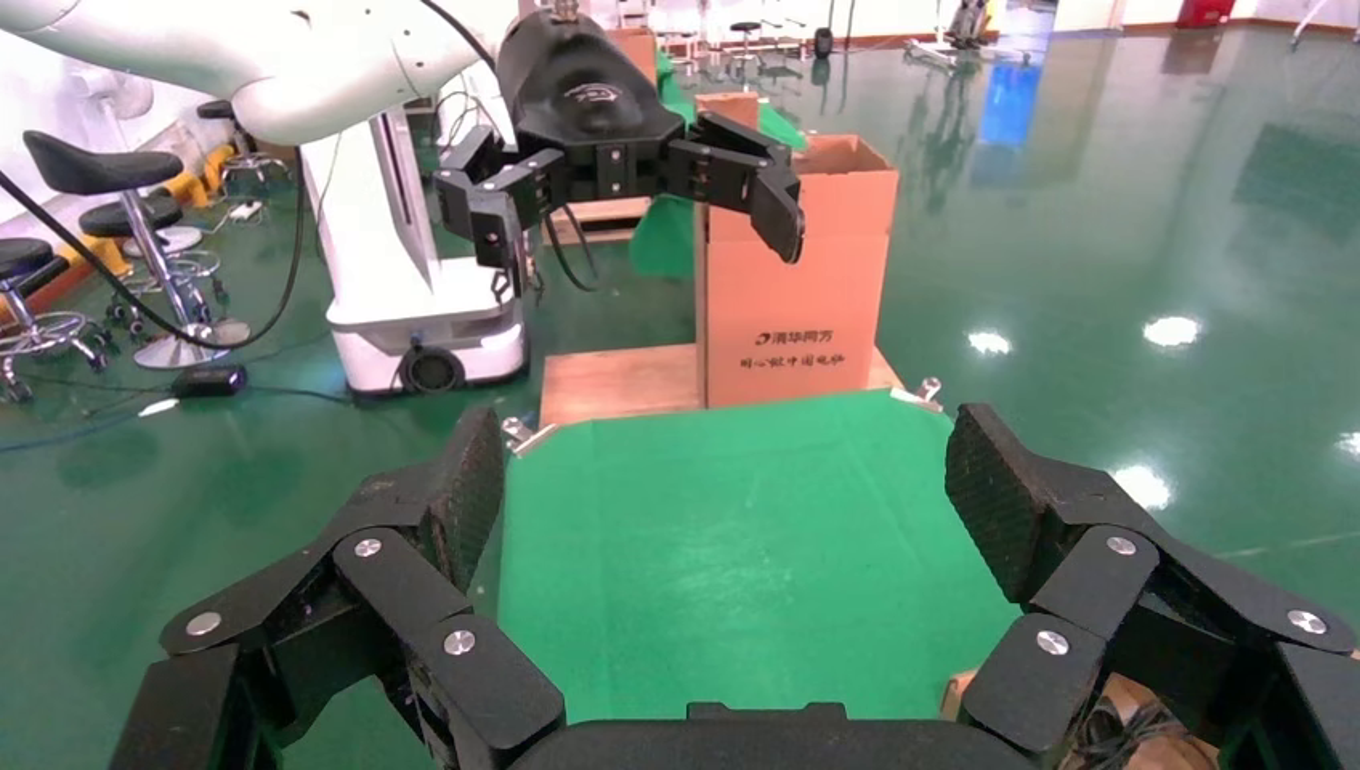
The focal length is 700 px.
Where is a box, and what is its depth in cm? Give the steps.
Position in the image: (786, 316)
Endpoints: (697, 272), (884, 269)
Size in pixels = √((884 - 697)² + (272 - 269)²) = 187 px
Physical size ≈ 42.3 cm
Depth = focal length × physical size / size in pixels = 700 × 42.3 / 187 = 158.3 cm
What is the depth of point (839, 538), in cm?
78.4
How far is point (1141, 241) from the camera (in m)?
3.029
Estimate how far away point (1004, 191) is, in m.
3.538
